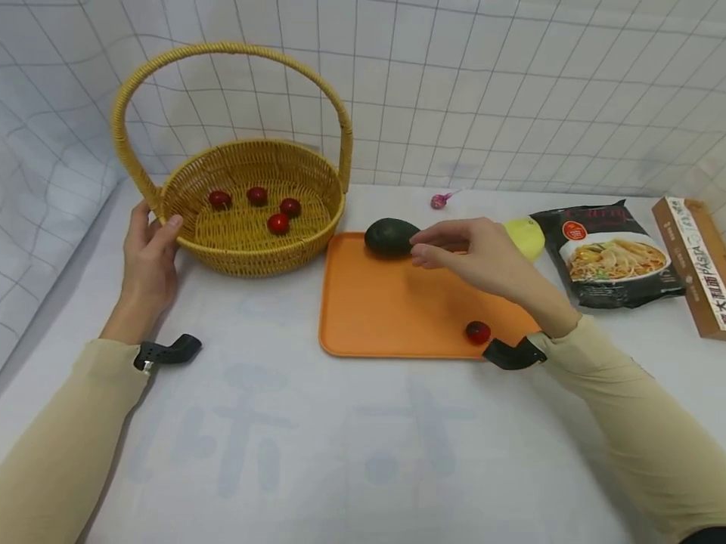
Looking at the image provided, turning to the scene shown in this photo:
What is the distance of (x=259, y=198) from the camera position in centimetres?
58.9

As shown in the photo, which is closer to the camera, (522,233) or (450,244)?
(450,244)

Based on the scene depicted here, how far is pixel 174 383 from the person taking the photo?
431 mm

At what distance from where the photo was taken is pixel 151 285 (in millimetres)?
436

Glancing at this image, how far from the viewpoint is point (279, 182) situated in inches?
24.33

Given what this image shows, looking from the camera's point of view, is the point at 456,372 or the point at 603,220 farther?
the point at 603,220

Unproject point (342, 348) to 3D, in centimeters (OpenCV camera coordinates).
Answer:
(-2.6, 10.8, 45.9)

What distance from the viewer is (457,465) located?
1.260 feet

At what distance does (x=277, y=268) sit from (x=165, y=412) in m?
0.22

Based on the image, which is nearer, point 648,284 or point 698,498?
point 698,498

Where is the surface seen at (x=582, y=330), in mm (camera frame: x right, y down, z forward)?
(200, 59, 321)

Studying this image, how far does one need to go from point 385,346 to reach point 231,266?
9.02 inches

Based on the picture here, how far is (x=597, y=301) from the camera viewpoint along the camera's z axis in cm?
48.6

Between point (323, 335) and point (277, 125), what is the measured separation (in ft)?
1.16

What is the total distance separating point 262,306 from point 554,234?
1.455ft

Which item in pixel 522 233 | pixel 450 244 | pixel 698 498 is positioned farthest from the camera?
pixel 522 233

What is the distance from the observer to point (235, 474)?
0.38 meters

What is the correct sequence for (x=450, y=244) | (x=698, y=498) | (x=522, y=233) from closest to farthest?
(x=698, y=498)
(x=450, y=244)
(x=522, y=233)

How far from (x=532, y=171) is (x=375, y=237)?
0.33 m

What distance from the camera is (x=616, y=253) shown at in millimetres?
501

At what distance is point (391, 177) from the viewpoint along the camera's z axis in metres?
0.63

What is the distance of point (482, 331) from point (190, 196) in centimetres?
47.8

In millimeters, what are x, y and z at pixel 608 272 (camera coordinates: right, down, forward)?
(343, 1, 491)
